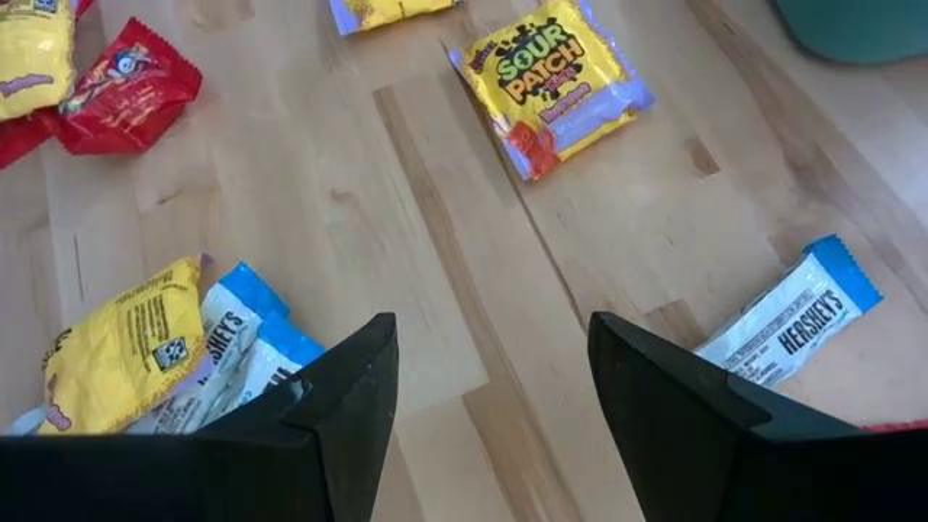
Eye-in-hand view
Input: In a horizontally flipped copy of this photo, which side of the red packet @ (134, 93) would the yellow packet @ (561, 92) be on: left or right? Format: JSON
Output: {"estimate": "left"}
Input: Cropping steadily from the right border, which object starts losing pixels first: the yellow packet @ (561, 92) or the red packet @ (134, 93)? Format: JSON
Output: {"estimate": "the yellow packet"}
